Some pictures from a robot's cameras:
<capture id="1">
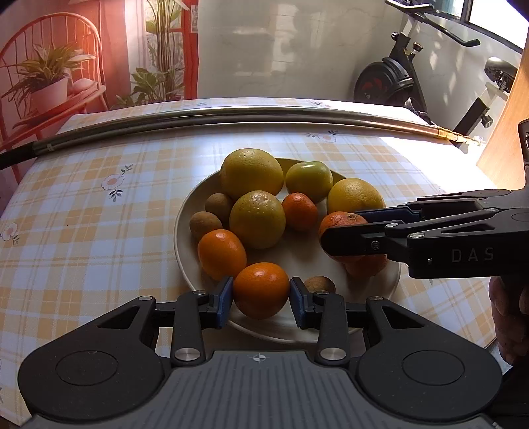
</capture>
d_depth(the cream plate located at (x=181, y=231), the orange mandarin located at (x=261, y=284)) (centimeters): 6
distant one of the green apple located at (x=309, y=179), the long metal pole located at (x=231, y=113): long metal pole
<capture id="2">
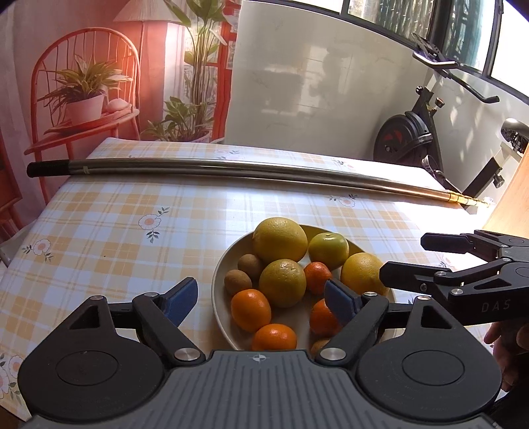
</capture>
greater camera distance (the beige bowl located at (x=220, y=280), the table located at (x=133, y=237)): table
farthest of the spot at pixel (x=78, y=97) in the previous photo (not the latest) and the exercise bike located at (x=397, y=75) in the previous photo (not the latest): exercise bike located at (x=397, y=75) in the previous photo (not the latest)
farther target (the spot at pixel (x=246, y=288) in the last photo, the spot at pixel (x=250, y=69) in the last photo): spot at pixel (x=250, y=69) in the last photo
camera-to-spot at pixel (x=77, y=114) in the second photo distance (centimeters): 59
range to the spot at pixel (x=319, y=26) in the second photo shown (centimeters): 103
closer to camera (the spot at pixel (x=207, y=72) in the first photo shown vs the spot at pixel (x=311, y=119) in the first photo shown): spot at pixel (x=311, y=119) in the first photo shown
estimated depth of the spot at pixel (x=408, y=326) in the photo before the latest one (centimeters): 7
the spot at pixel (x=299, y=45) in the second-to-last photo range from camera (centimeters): 116
